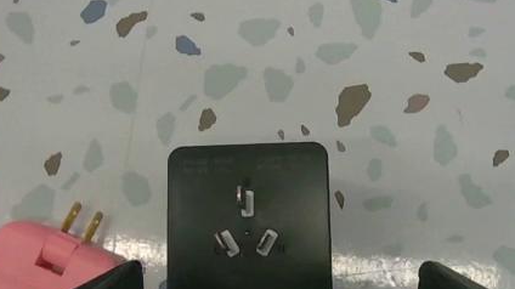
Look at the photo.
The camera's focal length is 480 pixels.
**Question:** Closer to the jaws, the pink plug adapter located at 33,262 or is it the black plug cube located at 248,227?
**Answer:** The closer one is the black plug cube.

